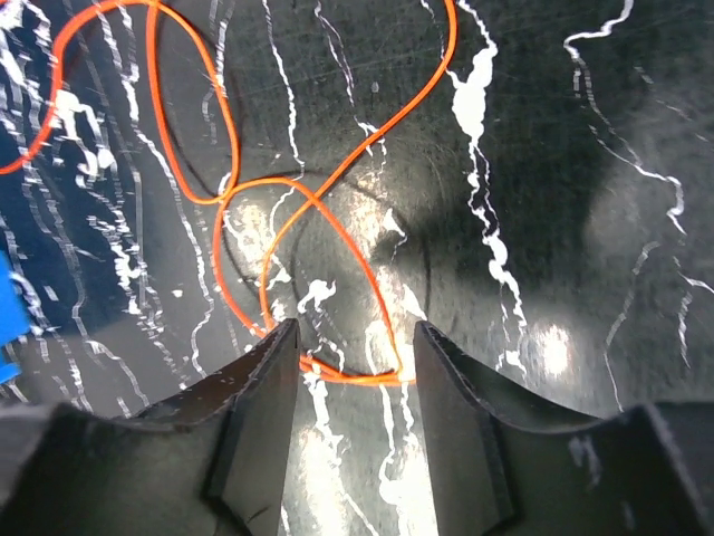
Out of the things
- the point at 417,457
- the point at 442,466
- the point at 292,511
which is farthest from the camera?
the point at 292,511

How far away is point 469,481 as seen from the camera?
2.67 inches

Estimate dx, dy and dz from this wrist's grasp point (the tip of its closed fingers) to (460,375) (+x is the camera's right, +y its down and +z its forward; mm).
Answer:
(23, 3, -55)

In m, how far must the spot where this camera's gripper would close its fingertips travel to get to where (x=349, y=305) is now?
0.042

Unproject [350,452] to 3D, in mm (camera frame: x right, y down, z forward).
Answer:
(-5, 91, 221)

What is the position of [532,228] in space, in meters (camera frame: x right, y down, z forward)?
(0.060, -0.016, 0.152)

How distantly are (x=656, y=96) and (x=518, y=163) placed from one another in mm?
42

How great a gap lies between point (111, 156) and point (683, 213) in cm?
23.7

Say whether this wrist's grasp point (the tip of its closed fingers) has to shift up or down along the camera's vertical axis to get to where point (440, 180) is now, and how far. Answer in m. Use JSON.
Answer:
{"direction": "up", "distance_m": 0.053}

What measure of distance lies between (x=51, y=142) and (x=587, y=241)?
0.252 metres

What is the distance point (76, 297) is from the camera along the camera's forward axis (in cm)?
25.7

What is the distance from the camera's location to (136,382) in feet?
0.869

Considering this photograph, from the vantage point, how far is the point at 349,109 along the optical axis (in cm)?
16.1

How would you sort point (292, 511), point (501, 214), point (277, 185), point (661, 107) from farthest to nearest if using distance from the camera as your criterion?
point (292, 511) > point (277, 185) > point (501, 214) > point (661, 107)

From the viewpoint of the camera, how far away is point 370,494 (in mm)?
227

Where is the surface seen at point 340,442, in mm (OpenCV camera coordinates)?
(-10, 86, 221)

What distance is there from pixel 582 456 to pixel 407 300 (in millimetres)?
140

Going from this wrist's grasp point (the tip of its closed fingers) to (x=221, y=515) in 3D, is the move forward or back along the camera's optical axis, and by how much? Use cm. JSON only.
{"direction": "back", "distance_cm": 8.3}

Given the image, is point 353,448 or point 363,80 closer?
point 363,80

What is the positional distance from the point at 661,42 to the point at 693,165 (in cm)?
3.7

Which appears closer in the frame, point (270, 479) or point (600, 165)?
point (270, 479)

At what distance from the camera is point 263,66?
6.57 inches

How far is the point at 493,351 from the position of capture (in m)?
0.174

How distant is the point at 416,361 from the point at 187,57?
151 mm

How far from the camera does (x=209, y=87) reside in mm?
178

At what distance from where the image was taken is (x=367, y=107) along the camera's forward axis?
6.23 inches

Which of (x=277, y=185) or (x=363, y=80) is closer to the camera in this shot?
(x=363, y=80)
